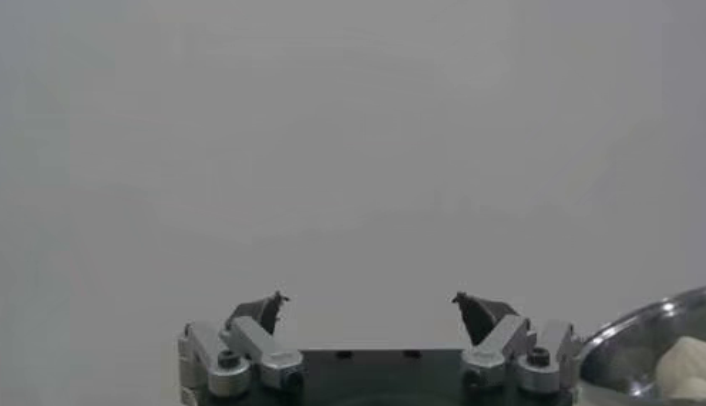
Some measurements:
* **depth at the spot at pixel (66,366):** 0.66 metres.
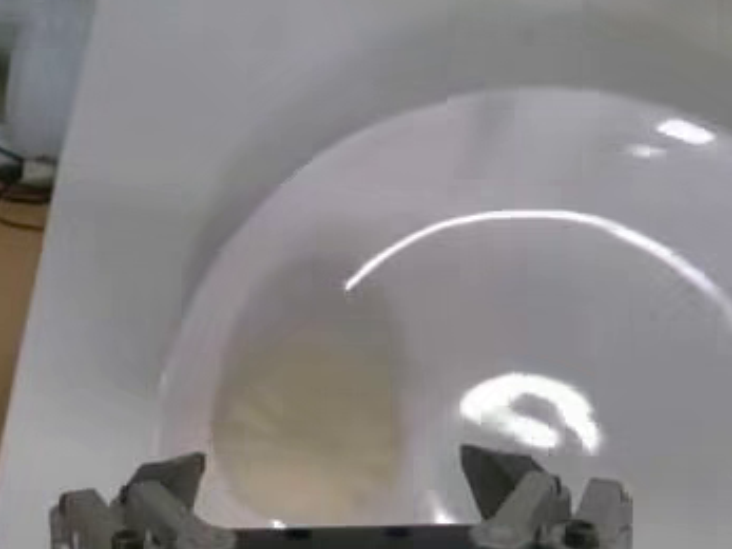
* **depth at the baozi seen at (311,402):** 0.30 metres.
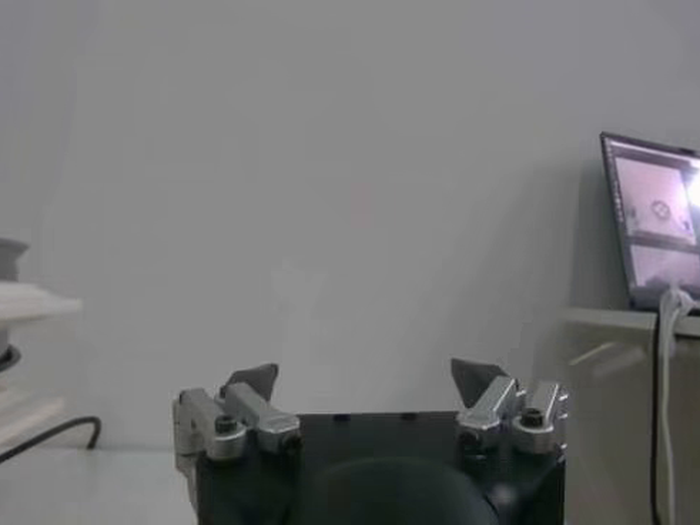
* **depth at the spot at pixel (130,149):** 0.55 metres.
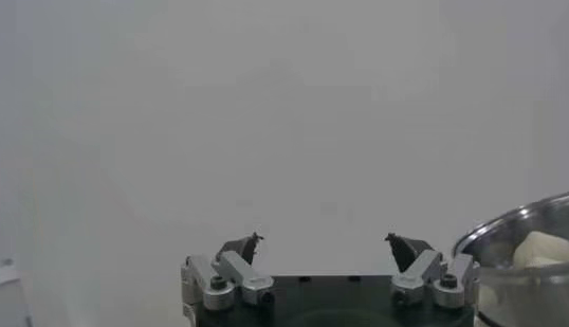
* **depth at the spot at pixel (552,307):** 0.29 metres.
